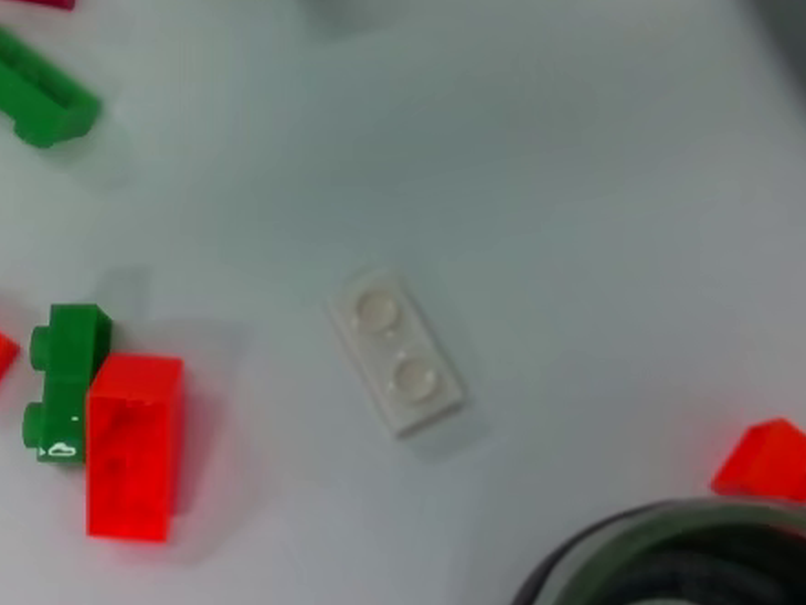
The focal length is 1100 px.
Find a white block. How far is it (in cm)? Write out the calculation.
Location: (412, 382)
Edge pixels: (358, 278), (432, 421)
Span in pixels = √((432 - 358)² + (421 - 278)²) = 161 px
Physical span ≈ 3.3 cm
Depth = focal length × physical span / span in pixels = 1100 × 3.3 / 161 = 22.5 cm
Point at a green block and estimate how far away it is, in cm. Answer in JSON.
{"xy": [2, 72], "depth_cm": 23.7}
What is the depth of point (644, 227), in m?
0.238
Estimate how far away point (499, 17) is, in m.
0.253
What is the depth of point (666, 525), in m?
0.188
